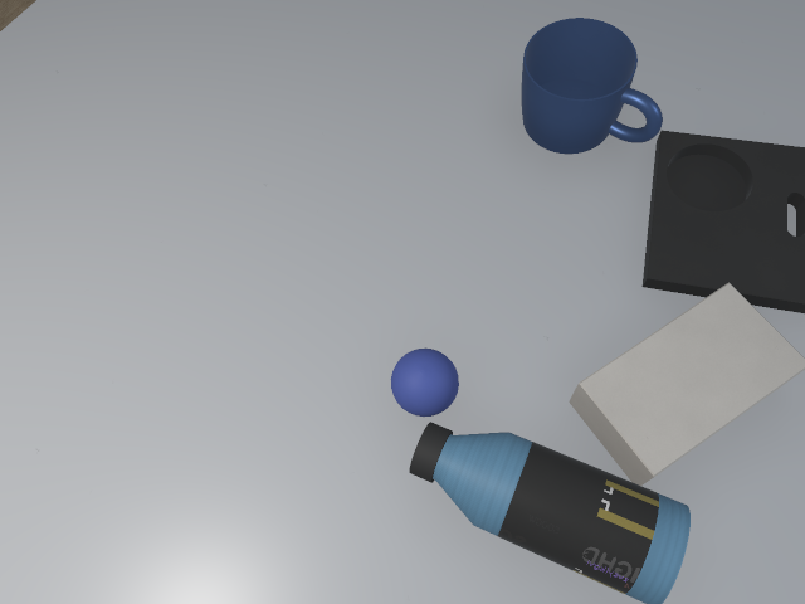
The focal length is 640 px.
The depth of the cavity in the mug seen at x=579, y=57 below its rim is 2.0 inches.
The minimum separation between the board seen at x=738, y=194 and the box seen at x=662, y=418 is 0.3 inches.
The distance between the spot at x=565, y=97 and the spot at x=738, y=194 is 5.4 inches.
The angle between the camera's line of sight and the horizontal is 64°.
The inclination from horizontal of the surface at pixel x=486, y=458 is 28°.
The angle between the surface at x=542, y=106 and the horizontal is 89°.
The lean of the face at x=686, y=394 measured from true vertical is 90°.
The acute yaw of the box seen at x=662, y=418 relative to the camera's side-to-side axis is 32°.
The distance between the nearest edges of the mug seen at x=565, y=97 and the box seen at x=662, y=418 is 4.5 inches.
